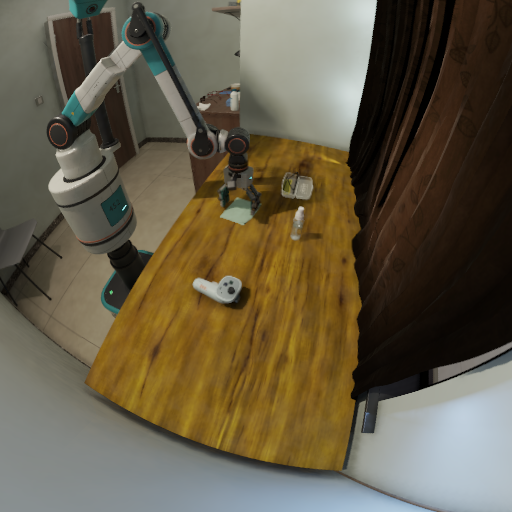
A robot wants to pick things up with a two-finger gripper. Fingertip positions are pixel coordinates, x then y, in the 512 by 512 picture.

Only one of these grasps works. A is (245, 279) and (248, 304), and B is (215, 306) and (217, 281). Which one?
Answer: B

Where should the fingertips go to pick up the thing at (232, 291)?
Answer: [[215, 307], [218, 280]]

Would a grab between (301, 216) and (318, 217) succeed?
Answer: No

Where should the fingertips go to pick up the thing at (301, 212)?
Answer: [[290, 216], [308, 217]]

